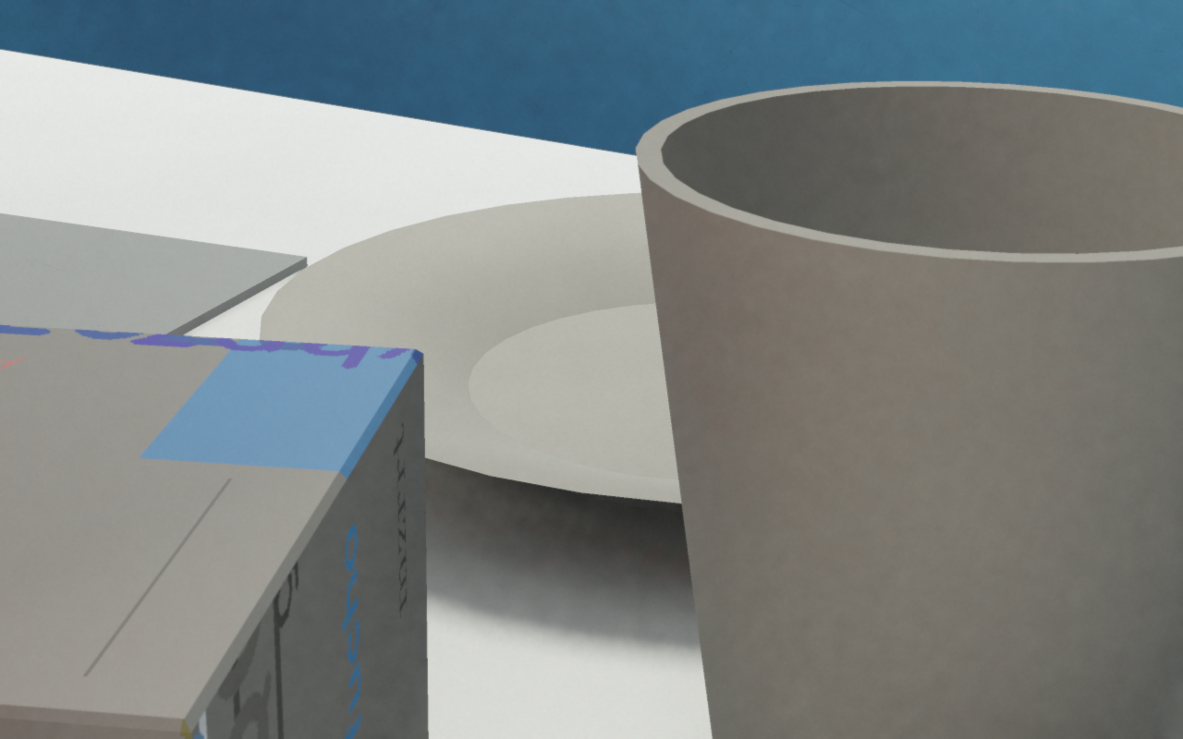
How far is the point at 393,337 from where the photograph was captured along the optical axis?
0.43 meters

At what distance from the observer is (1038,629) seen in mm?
254

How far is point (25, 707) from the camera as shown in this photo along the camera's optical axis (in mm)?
187

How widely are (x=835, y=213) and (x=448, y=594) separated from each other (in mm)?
89

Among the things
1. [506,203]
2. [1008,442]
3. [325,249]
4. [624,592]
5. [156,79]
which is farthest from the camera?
[156,79]

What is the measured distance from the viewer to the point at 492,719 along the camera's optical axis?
31.4 cm

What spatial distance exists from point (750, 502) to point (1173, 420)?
0.05m

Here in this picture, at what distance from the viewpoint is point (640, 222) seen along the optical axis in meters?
0.49

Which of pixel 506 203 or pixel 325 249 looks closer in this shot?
pixel 325 249

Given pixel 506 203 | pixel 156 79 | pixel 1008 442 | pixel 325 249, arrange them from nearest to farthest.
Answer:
pixel 1008 442, pixel 325 249, pixel 506 203, pixel 156 79

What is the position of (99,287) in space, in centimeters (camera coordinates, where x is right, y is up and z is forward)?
(-10.3, 1.7, 48.3)

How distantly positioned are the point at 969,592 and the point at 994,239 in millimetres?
72

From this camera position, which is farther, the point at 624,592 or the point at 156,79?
the point at 156,79

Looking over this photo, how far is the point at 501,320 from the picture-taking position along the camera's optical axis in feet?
1.49

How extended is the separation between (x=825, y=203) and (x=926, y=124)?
0.057ft

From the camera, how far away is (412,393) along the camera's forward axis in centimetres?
26.6

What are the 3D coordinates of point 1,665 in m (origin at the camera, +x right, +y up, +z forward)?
(-0.050, -0.025, 0.194)

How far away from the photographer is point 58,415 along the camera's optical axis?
24.9 centimetres

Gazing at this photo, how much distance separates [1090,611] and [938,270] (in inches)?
1.83

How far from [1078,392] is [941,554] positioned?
24mm

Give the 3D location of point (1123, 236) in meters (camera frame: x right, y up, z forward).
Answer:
(0.070, 0.017, 0.301)

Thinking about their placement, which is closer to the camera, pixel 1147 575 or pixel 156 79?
pixel 1147 575

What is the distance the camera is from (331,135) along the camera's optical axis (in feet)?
2.02
